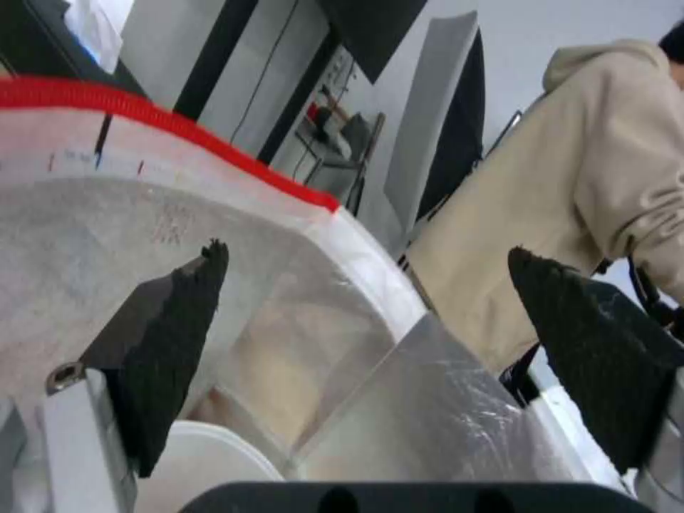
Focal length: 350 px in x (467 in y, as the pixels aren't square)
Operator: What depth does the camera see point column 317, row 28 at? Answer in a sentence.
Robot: The camera is 114.0 cm from point column 317, row 28.
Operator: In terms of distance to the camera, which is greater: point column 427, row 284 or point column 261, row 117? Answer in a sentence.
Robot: Point column 261, row 117 is further away.
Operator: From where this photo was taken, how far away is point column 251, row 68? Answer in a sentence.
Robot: Point column 251, row 68 sits about 98.6 cm away.
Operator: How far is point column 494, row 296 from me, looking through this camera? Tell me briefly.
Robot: Around 77.0 cm.
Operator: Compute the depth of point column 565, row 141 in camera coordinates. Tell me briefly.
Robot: Around 72.6 cm.
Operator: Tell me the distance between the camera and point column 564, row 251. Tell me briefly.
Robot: Depth: 74.2 cm.
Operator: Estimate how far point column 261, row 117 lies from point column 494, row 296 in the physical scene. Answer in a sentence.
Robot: I'd say 86.9 cm.
